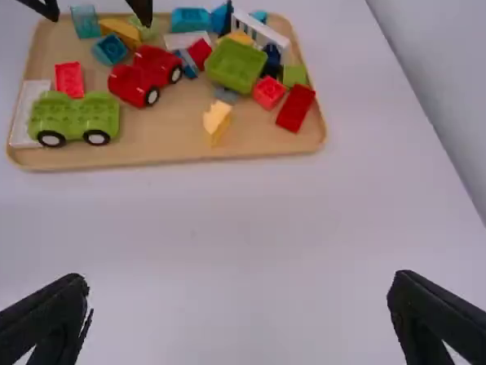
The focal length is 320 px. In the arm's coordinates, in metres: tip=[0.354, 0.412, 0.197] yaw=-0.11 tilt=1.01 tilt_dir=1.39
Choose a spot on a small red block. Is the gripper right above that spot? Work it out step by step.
Small red block: at (292, 113)
Where the gripper would land: (211, 342)
Error right in the picture ≈ 0.090 m
Error up in the picture ≈ 0.255 m
Picture right, in the arm's axes = (cos(yaw), sin(yaw)) = (cos(-0.11), sin(-0.11)) = (0.994, -0.110)
Picture up, in the arm's axes = (-sin(yaw), cos(yaw)) = (0.110, 0.994)
Move = error right · picture right + error up · picture up = 0.090 · (0.994, -0.110) + 0.255 · (0.110, 0.994) = (0.118, 0.244) m
Goal = tip + move = (0.354, 0.412) + (0.118, 0.244) = (0.472, 0.656) m
Length of the move = √(0.118² + 0.244²) = 0.271 m
Lined up (within 0.02 m)? 0.271 ≥ 0.02, so no
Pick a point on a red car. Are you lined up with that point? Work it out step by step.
Red car: at (136, 83)
Where the gripper would land: (211, 342)
Error right in the picture ≈ -0.106 m
Error up in the picture ≈ 0.278 m
Picture right, in the arm's axes = (cos(yaw), sin(yaw)) = (cos(-0.11), sin(-0.11)) = (0.994, -0.110)
Picture up, in the arm's axes = (-sin(yaw), cos(yaw)) = (0.110, 0.994)
Move = error right · picture right + error up · picture up = -0.106 · (0.994, -0.110) + 0.278 · (0.110, 0.994) = (-0.075, 0.288) m
Goal = tip + move = (0.354, 0.412) + (-0.075, 0.288) = (0.279, 0.700) m
Length of the move = √((-0.075)² + 0.288²) = 0.298 m
Lined up (within 0.02 m)? 0.298 ≥ 0.02, so no
